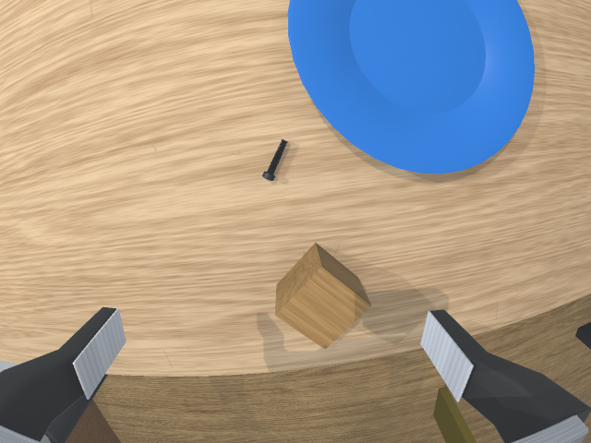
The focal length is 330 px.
Tell me how far into the scene the block located at x=320, y=297 sits, measured from the camera. Roughly is fine. Tell me briefly. -> Around 19 cm.
What's the depth to the plate located at x=416, y=76? Roughly is fine. Tell me briefly. -> 19 cm, roughly.
For the log: distance between the block located at x=320, y=297 and the plate located at x=416, y=76? Roughly is fine. Tell me briefly. -> Roughly 15 cm.
Between the bolt located at x=275, y=161 and the spot at pixel x=330, y=372, what's closest to the camera? Answer in a sentence. -> It looks like the bolt located at x=275, y=161 is nearer.
The spot at pixel x=501, y=298 — depth? Roughly is fine. Answer in a sentence. -> Its depth is about 24 cm.
Quick check: how far is the spot at pixel x=501, y=298 from the bolt located at x=275, y=161? Roughly is fine. Tell me briefly. -> roughly 22 cm
